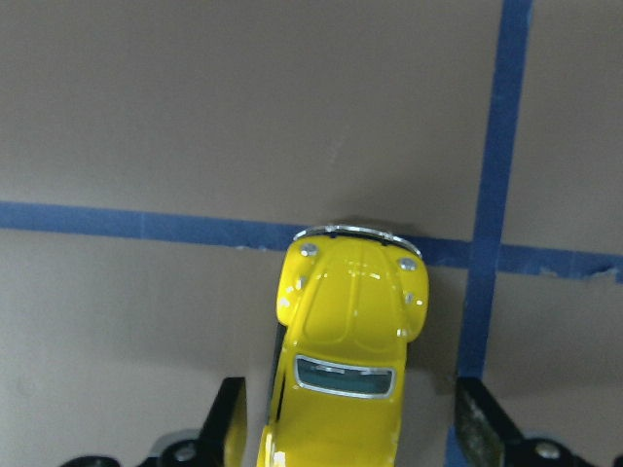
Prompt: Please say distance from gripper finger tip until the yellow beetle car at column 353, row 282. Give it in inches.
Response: About 1.9in from the yellow beetle car at column 353, row 282.

